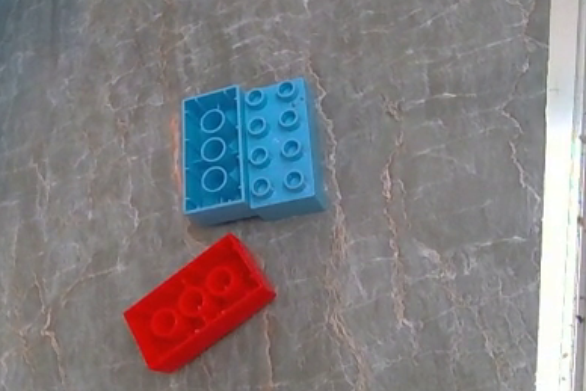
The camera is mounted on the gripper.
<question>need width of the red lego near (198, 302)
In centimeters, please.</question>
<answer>The breadth of the red lego near (198, 302) is about 3.6cm.</answer>
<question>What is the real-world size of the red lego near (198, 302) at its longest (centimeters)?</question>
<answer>The estimated length of the red lego near (198, 302) is 6.7cm.</answer>
